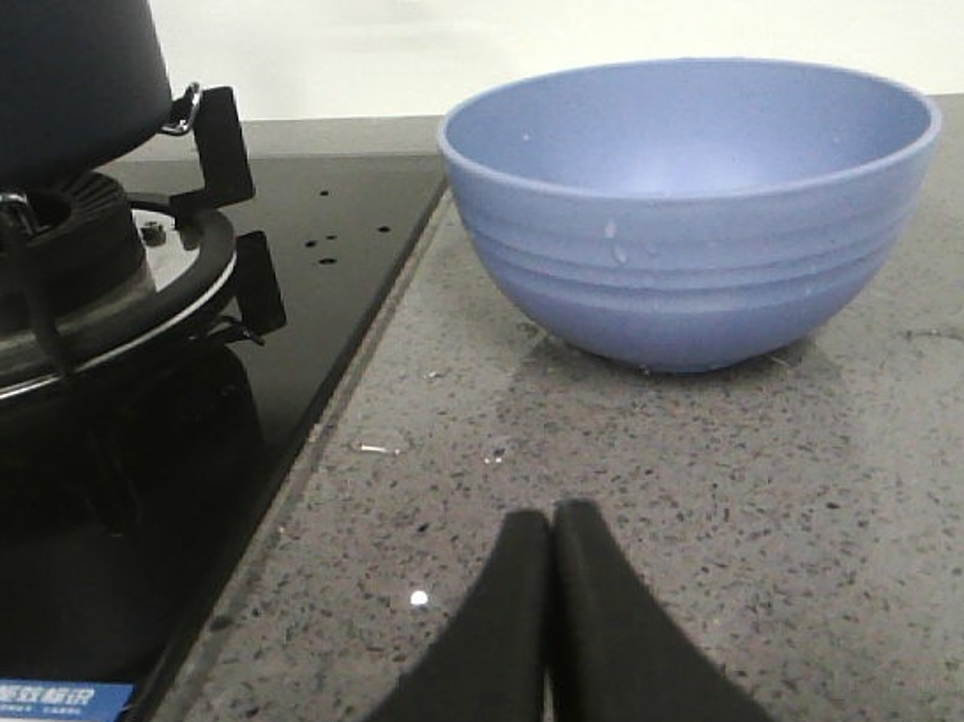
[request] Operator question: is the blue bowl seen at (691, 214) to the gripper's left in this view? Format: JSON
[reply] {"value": false}
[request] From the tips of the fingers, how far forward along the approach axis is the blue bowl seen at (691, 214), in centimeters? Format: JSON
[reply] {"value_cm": 10.0}
